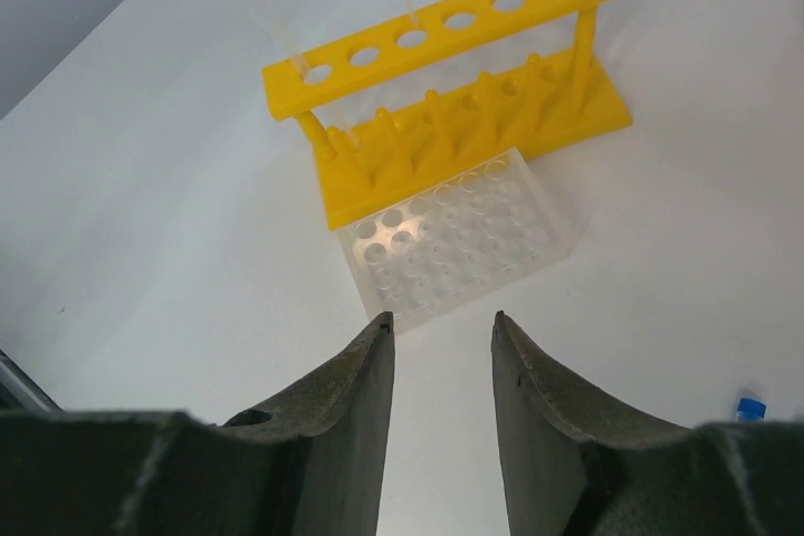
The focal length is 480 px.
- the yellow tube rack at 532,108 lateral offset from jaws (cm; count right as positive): +6
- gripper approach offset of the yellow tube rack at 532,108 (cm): 22
